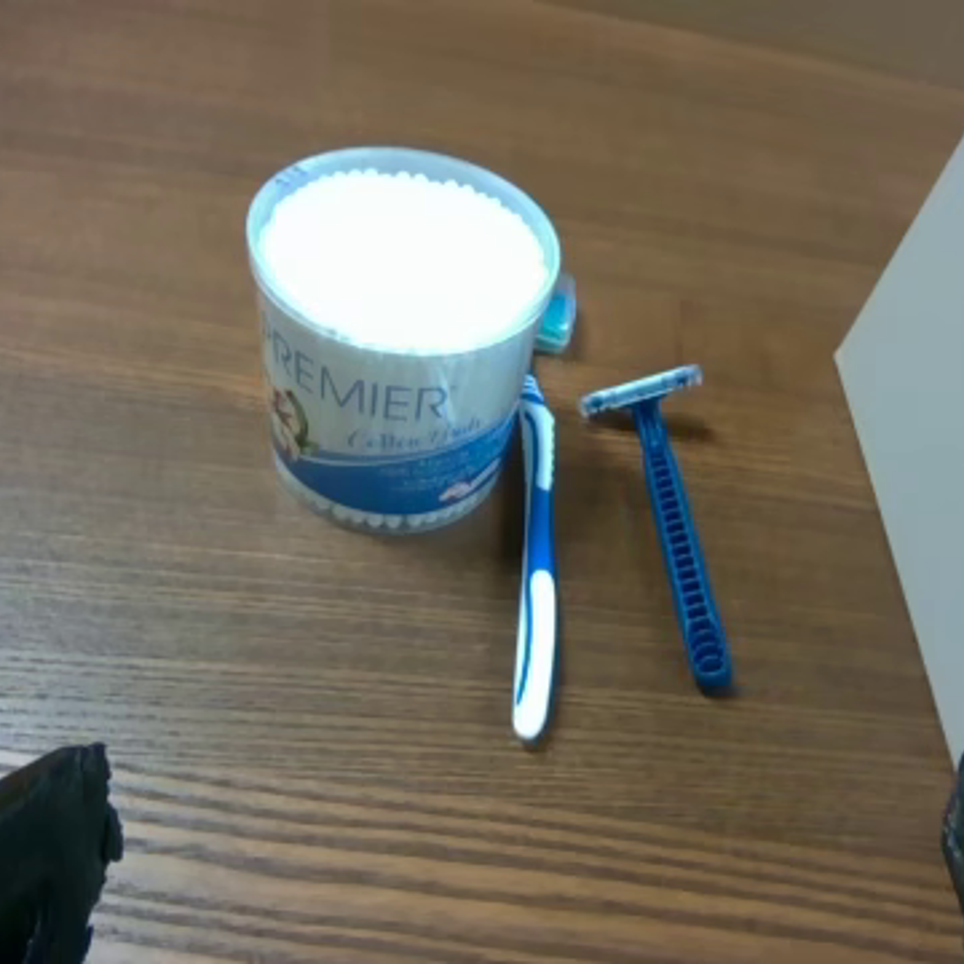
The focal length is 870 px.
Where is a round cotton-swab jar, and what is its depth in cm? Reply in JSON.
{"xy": [405, 253], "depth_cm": 22.1}
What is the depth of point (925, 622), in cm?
26.8
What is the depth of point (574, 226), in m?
0.384
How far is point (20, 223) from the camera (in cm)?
31.8
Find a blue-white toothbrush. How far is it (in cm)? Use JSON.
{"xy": [536, 641], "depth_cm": 23.3}
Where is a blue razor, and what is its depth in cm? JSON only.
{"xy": [635, 397], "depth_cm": 29.7}
